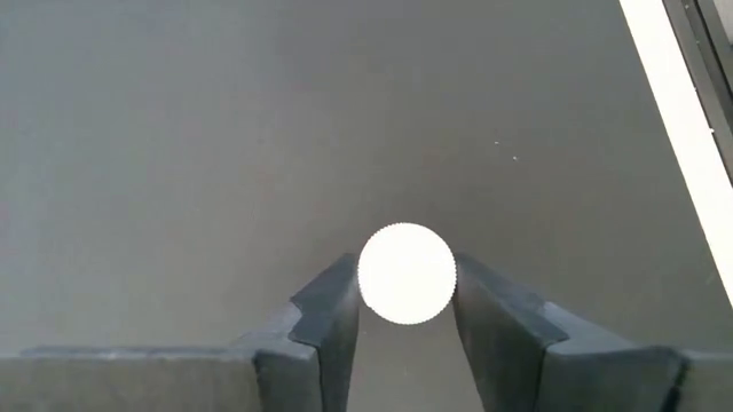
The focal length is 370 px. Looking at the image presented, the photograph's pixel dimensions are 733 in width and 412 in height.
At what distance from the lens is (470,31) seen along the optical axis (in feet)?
0.53

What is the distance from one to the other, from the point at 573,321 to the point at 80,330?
0.635 ft

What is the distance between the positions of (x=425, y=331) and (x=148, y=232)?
129mm

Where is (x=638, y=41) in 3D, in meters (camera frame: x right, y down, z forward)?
(0.117, -0.073, 0.160)

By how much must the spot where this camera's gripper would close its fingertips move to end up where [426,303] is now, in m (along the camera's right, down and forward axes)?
(0.005, 0.007, -0.009)

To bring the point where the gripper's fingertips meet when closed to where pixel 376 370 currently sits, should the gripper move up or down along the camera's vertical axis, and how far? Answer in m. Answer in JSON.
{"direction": "down", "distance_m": 0.050}

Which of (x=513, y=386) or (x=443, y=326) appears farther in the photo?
(x=443, y=326)

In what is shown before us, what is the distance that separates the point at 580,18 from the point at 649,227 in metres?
0.10

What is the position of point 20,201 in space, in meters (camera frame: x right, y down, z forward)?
(-0.156, -0.003, 0.164)

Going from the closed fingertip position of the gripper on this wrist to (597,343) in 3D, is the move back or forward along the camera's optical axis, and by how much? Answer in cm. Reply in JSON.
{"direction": "back", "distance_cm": 5.1}

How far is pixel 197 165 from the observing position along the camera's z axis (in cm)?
16.3

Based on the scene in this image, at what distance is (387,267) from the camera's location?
101 millimetres

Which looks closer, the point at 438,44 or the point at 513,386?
the point at 513,386

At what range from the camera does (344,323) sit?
0.08m

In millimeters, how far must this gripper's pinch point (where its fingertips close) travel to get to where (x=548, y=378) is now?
56

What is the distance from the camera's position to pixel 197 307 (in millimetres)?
161

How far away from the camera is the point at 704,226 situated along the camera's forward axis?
15.8 cm

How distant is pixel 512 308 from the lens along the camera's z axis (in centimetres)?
7.0

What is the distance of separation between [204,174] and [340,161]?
0.198 feet

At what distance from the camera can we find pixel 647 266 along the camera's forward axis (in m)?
0.16

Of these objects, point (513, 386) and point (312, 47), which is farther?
point (312, 47)

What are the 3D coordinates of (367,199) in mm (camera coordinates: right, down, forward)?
(-1, -4, 161)

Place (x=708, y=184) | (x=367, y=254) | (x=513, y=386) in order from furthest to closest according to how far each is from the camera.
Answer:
(x=708, y=184) → (x=367, y=254) → (x=513, y=386)

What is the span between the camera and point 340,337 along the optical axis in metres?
0.08

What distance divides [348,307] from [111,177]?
14.1 cm

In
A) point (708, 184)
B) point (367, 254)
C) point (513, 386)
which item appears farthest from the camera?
point (708, 184)

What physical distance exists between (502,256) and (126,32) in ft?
0.64
